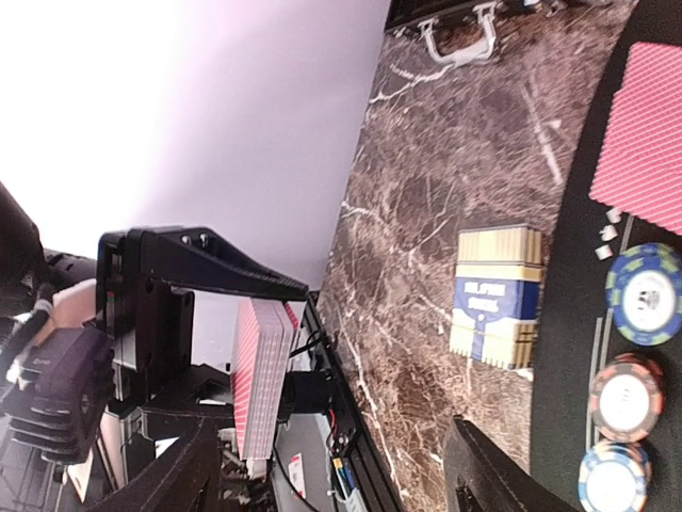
**Question:** Quick one: is the gripper right or left of the blue-and-yellow card box seen at (498, 276) in the frame?
[a] right
[b] left
**Answer:** b

**Question:** Moving the blue chip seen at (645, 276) horizontally to reach the blue-and-yellow card box seen at (498, 276): right or left?
[a] right
[b] left
**Answer:** b

**Question:** Gripper should close in on the blue chip. Down or up in the image?
[a] down
[b] up
**Answer:** b

**Question:** Say the robot moves its gripper 200 mm forward in the direction it's pointing. Would the fingertips end up past where they'd be level with the blue-and-yellow card box seen at (498, 276)?
[a] No
[b] Yes
**Answer:** b

**Question:** Tell me whether the blue chip has to head closer to the camera or farther from the camera to reach the blue-and-yellow card box seen at (498, 276).
[a] closer
[b] farther
**Answer:** b

